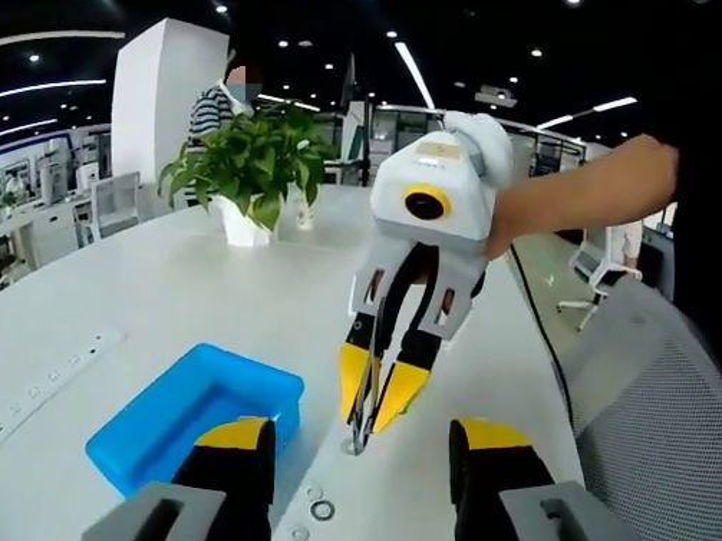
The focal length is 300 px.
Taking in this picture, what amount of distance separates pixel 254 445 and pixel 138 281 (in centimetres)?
57.0

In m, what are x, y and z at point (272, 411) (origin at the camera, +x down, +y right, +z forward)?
(0.132, -0.085, 0.257)

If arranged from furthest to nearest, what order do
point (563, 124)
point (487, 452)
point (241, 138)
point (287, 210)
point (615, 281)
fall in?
point (563, 124) > point (615, 281) > point (287, 210) > point (241, 138) > point (487, 452)

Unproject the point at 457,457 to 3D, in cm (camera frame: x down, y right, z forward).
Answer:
(6.3, 3.3, 8.5)

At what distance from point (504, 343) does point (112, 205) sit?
8.737 feet

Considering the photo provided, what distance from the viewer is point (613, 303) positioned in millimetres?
279

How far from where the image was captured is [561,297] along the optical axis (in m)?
2.268

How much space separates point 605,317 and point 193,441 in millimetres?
473

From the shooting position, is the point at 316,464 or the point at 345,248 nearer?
the point at 316,464

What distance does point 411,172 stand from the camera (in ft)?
0.507

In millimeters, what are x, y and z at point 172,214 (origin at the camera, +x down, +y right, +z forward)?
(-228, -737, 1016)

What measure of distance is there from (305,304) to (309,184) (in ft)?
0.956

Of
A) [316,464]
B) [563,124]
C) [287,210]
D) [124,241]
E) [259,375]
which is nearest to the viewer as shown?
[316,464]

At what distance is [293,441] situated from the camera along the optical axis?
23.1 centimetres

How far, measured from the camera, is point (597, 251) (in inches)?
61.88

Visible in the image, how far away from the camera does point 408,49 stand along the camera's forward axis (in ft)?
11.256

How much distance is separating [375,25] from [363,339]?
158.74 inches

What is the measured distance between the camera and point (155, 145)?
224.9cm

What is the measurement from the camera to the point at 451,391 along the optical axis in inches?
11.88

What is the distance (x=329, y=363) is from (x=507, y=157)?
0.280m

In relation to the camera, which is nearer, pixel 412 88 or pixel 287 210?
pixel 287 210

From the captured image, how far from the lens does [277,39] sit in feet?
10.383

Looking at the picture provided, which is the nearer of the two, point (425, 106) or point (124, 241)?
point (124, 241)
